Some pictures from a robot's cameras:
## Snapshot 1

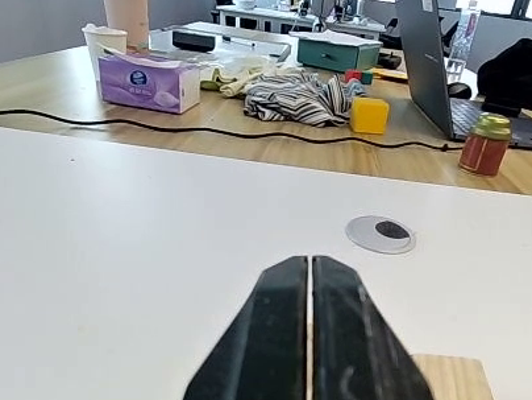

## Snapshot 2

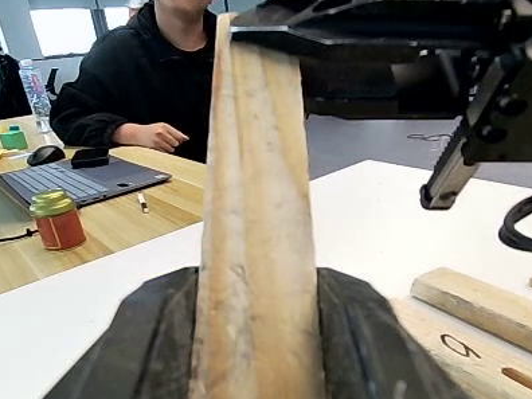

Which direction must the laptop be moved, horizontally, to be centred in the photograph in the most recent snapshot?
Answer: right
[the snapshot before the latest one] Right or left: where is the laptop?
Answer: right
